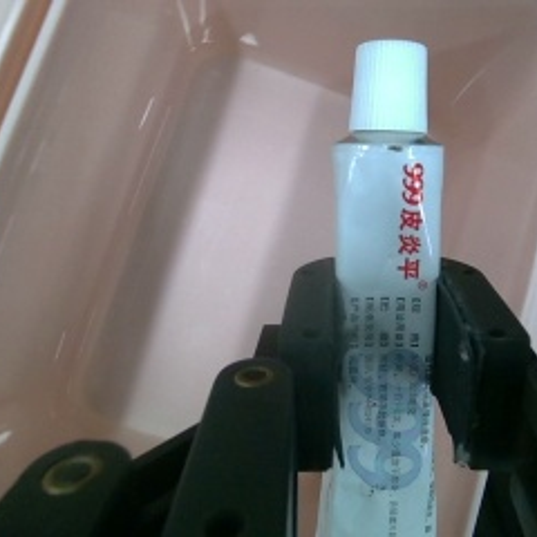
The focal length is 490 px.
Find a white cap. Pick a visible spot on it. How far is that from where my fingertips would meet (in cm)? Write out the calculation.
Where the fingertips would meet: at (379, 301), depth ≈ 11.4 cm
White cap: at (388, 95), depth ≈ 8.8 cm
Ahead = object depth - fingertip depth = 8.8 - 11.4 = -2.6 cm
Right of the fingertips ≈ -0.1 cm
Down from the fingertips ≈ -3.9 cm
Total distance = √(ahead² + right² + down²) = √((-2.6)² + (-0.1)² + (-3.9)²) = 4.7 cm
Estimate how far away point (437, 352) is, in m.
0.09
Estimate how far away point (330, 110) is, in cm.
27.3
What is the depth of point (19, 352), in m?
0.19
